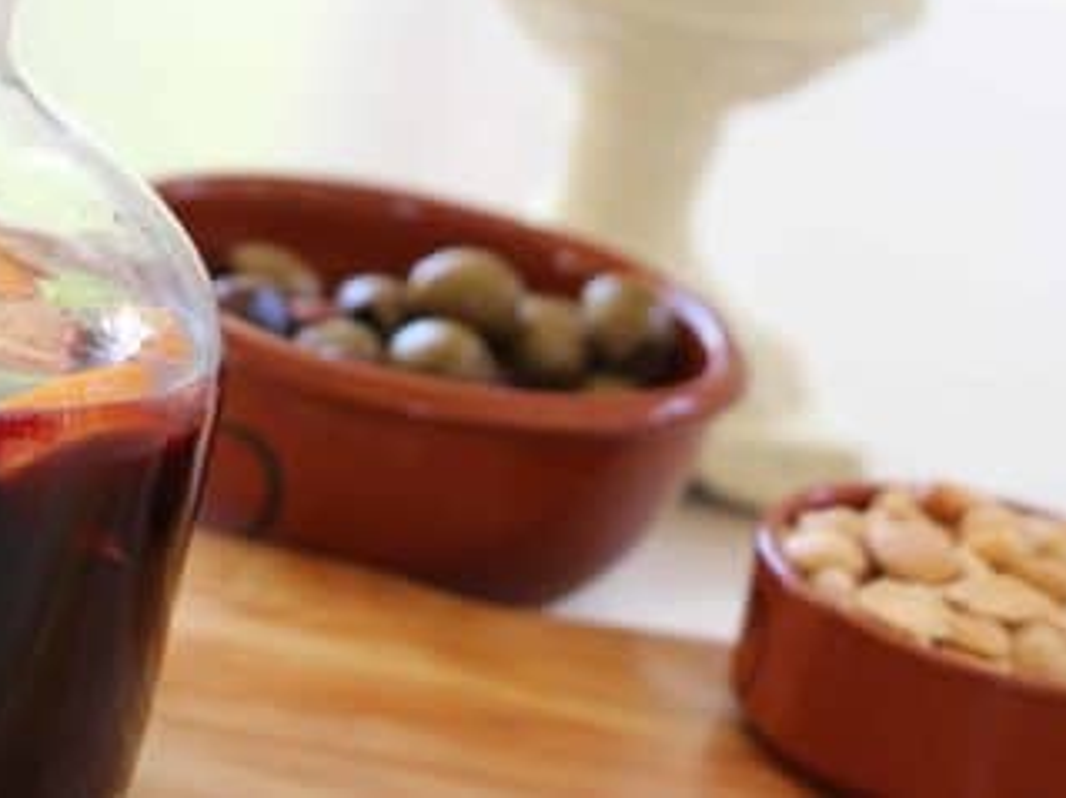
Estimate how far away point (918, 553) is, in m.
1.39
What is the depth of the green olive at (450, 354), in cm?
143.8
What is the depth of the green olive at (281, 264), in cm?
150.5
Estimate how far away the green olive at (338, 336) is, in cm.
143.9
